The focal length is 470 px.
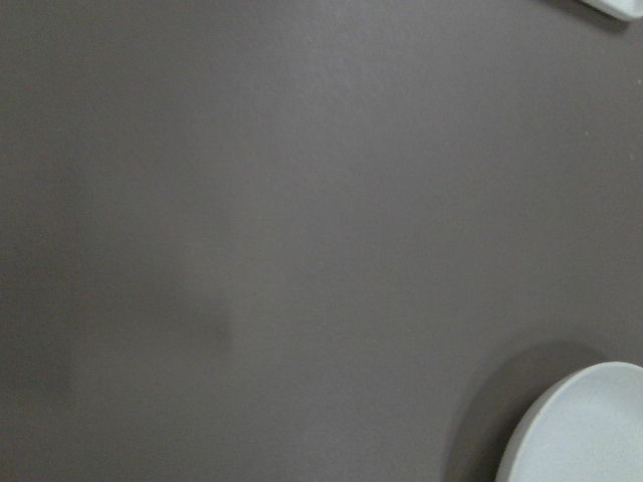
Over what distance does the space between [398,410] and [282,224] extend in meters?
0.124

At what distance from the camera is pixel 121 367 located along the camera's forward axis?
0.211m

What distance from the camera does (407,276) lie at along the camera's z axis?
10.89 inches

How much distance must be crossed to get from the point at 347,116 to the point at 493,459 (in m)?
0.226

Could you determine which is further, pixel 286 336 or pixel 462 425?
pixel 462 425

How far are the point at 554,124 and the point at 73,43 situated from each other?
0.310m

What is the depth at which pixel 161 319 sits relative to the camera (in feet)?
0.721

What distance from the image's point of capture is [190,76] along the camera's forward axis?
0.237m

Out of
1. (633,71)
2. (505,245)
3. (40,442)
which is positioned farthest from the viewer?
(633,71)

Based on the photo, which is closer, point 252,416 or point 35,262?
point 35,262

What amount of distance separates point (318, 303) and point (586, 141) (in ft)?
0.819

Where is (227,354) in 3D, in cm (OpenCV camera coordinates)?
(-4.7, 5.5, 23.0)

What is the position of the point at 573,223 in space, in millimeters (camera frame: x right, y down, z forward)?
(181, -15, 337)

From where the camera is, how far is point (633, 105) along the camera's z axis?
38.0 centimetres

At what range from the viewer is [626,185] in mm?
365

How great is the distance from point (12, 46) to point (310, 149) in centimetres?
14.7

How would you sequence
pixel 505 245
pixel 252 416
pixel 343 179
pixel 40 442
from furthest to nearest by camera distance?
1. pixel 505 245
2. pixel 343 179
3. pixel 252 416
4. pixel 40 442

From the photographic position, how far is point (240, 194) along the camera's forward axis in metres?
0.241

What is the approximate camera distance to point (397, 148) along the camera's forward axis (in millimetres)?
283

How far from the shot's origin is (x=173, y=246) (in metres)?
0.225

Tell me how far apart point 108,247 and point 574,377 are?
277mm

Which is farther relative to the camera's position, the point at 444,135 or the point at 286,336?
the point at 444,135

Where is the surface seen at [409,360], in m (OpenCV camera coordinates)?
(0.051, 0.068, 0.271)
